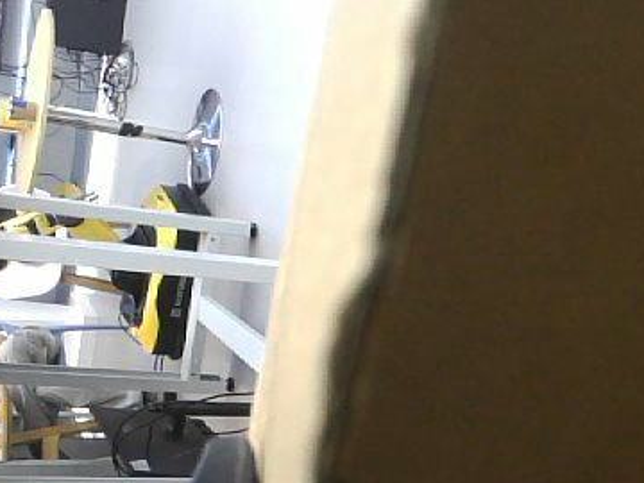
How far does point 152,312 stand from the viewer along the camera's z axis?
3.27 m

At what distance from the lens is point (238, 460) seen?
0.10m

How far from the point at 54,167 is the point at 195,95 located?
158.5 cm

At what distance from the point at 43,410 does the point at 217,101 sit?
138.0 cm

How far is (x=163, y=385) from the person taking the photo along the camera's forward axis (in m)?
2.81

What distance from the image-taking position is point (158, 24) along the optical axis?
4.43m

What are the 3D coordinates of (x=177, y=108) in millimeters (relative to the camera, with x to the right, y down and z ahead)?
(-636, -590, 3890)

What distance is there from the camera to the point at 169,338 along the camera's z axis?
3250mm

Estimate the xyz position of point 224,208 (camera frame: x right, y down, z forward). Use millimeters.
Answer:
(-351, -119, 3163)

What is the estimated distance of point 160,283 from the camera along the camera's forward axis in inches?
127.50

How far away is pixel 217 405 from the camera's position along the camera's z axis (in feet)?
8.07

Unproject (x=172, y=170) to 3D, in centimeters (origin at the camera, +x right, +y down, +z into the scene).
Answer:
(-64.5, -30.6, 379.3)

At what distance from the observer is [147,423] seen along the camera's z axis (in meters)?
2.38

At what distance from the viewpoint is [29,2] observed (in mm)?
5214
